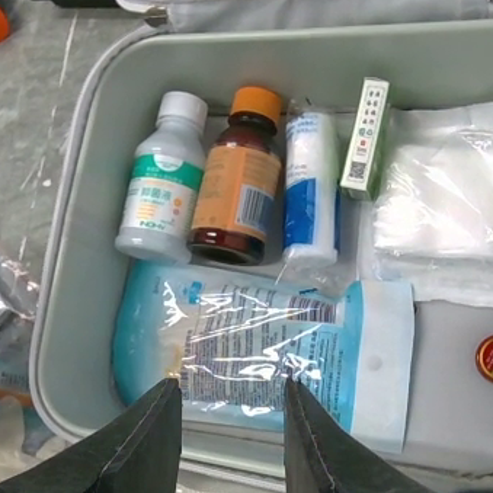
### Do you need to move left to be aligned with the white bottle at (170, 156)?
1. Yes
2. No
1

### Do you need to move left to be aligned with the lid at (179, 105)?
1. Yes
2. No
1

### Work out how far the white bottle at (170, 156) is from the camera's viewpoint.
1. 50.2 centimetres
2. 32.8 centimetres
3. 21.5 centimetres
2

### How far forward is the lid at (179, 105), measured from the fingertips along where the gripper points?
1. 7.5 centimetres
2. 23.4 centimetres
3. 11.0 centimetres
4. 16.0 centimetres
2

